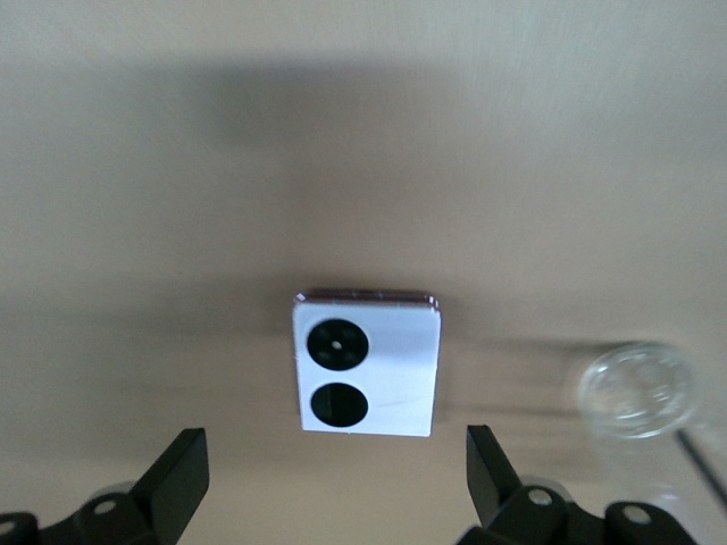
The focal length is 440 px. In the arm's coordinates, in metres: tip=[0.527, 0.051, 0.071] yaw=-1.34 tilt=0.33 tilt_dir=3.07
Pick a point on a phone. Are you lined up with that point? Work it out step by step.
Phone: at (366, 363)
Going straight down, the gripper lands at: (356, 335)
Offset right in the image ≈ 0.004 m
Offset up in the image ≈ -0.017 m
Image right, in the arm's axes = (cos(yaw), sin(yaw)) = (cos(-1.34), sin(-1.34)) = (0.229, -0.973)
Image up, in the arm's axes = (-sin(yaw), cos(yaw)) = (0.973, 0.229)
Move = offset right * image right + offset up * image up = 0.004 * (0.229, -0.973) + (-0.017) * (0.973, 0.229) = (-0.016, -0.008) m
Target = tip + move = (0.527, 0.051) + (-0.016, -0.008) = (0.511, 0.043) m
Length of the move = sqrt((-0.016)^2 + (-0.008)^2) = 0.018 m
Lined up (within 0.02 m)? 0.018 < 0.02, so yes
